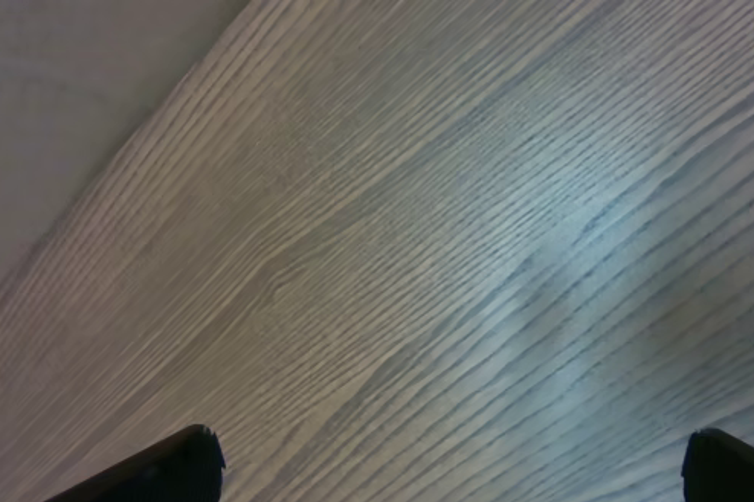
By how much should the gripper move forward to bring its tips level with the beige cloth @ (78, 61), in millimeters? Along where the gripper points, the separation between its tips and the beige cloth @ (78, 61) is 259 millimeters.
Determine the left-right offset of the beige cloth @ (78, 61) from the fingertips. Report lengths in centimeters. Centering the tool tip on the beige cloth @ (78, 61) calls for a sideways translation of 23.5 centimeters left.
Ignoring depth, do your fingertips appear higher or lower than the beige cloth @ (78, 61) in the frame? The fingertips are lower in the frame.
